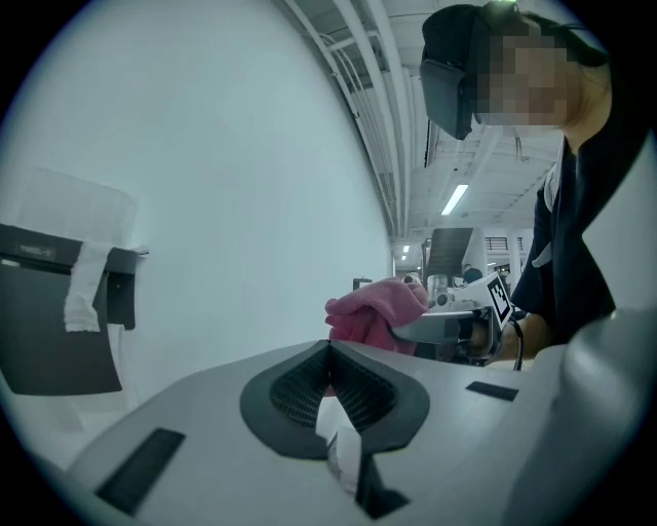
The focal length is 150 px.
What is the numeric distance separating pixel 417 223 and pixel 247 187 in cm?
441.3

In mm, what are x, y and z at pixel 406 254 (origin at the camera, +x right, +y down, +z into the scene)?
(2881, -329, 5239)

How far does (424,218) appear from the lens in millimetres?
3467

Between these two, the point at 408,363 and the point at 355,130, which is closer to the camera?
the point at 408,363

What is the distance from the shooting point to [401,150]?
1425 millimetres

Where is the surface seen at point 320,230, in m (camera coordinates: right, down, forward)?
(-0.020, -0.128, 0.598)

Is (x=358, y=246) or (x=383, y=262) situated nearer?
(x=358, y=246)

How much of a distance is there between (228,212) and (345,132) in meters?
1.225

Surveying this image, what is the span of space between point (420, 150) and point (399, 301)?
220.6cm

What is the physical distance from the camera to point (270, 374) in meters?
0.063

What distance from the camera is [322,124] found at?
2.113ft

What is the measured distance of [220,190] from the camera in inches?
9.38

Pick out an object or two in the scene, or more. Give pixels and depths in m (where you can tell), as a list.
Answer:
- black holder (51,318)
- pink cloth (369,314): 0.127 m

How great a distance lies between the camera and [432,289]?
4.242 metres

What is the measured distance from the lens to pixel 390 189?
7.558 feet

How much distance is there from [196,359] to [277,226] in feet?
1.083

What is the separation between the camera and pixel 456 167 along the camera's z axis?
178.9cm
